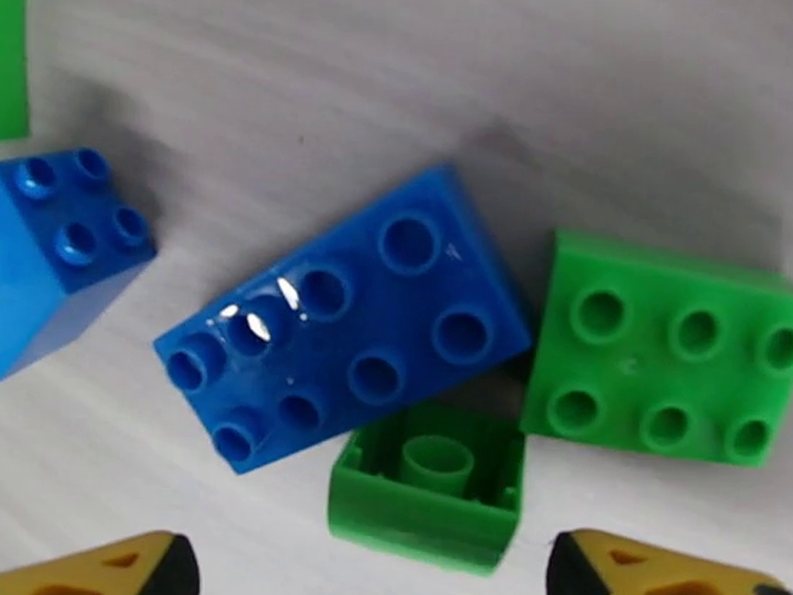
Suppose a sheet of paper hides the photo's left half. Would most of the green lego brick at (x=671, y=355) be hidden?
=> no
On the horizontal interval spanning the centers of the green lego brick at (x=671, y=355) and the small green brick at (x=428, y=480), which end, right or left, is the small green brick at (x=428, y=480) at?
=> left
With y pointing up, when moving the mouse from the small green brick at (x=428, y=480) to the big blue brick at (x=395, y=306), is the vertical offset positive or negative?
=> positive
